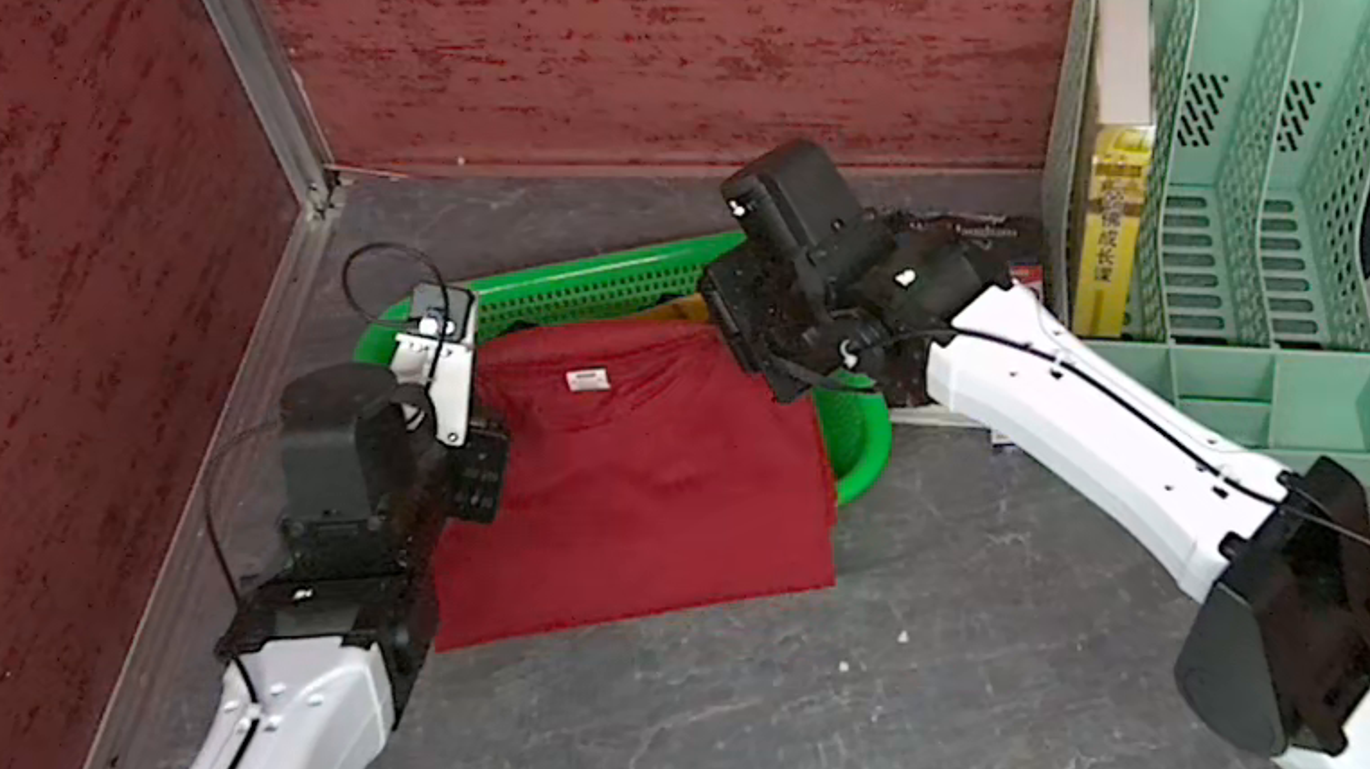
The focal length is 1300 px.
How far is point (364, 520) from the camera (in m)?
0.641
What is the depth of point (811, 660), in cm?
93.2
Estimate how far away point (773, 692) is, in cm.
91.6
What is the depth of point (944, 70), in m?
1.178
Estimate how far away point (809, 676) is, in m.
0.921
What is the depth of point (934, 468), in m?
1.033
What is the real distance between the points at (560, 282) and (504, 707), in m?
0.325
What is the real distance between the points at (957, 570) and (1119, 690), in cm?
14.5
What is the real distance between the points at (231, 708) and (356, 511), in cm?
11.3
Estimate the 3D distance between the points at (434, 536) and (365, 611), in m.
0.124
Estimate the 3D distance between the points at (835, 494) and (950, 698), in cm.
16.7
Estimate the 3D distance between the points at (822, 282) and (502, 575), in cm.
33.6
